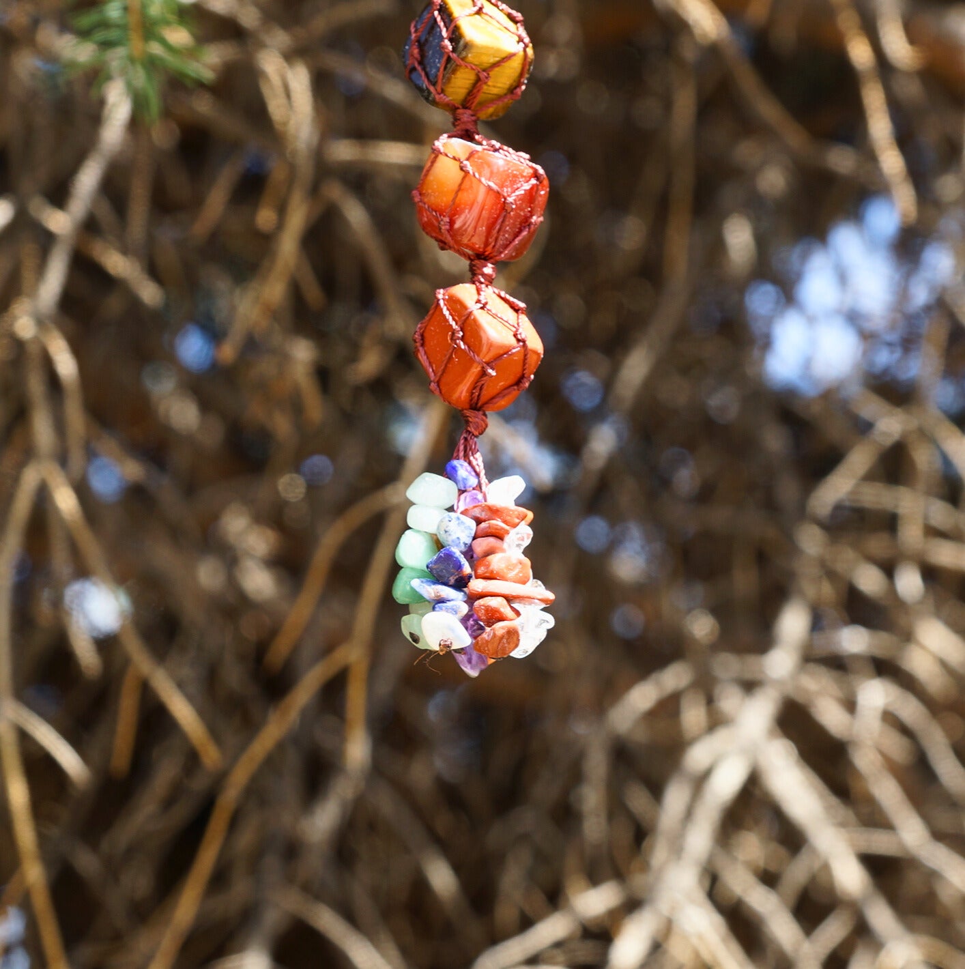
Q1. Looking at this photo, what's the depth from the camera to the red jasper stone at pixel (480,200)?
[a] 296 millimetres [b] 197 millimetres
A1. a

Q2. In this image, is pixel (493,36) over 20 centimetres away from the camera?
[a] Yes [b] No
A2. a

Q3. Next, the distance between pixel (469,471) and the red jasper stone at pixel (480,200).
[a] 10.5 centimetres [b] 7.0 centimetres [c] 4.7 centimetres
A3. c

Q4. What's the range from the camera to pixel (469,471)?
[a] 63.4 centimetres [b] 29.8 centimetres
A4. b

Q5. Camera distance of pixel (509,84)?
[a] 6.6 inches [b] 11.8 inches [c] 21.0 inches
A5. b

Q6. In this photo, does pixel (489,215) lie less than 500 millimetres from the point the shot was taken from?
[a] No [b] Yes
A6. b

